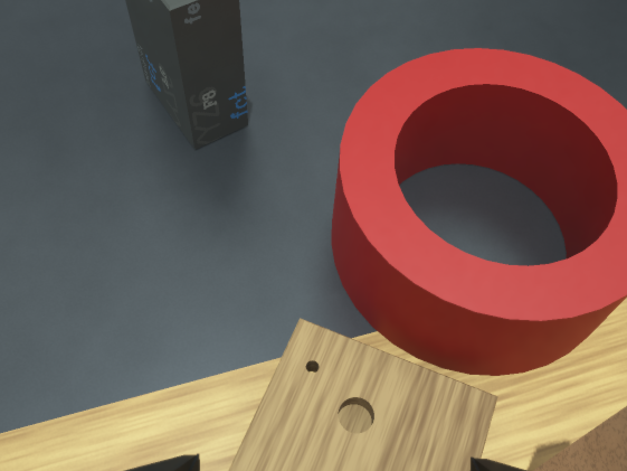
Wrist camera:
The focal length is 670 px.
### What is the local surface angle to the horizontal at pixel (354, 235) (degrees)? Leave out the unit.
90

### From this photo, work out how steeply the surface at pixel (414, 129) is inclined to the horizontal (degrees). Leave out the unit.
90

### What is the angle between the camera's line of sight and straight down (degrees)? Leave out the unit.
31

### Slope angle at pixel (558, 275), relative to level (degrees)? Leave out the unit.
0

